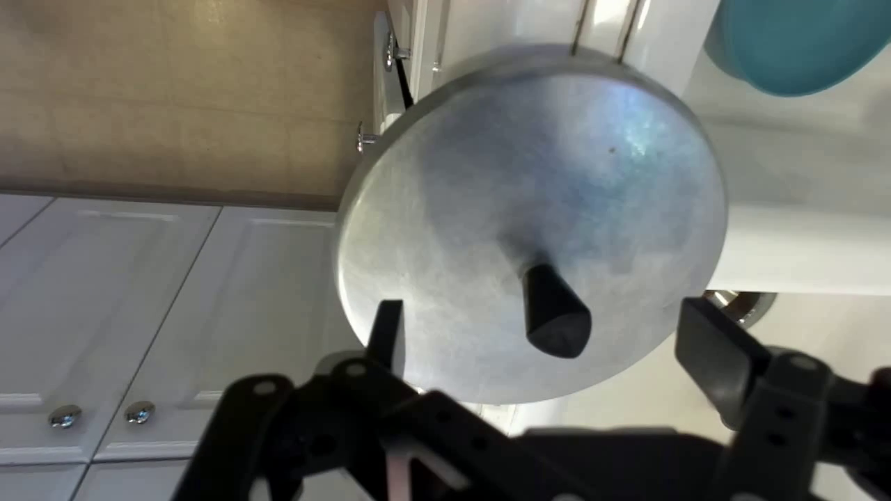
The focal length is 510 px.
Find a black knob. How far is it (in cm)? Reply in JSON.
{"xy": [557, 312], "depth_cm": 16.4}
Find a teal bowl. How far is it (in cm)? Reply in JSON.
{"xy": [807, 49], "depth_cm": 36.3}
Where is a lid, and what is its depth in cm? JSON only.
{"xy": [473, 201], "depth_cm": 17.1}
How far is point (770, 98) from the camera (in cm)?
39.3
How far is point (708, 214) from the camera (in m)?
0.189
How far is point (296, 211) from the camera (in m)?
1.089
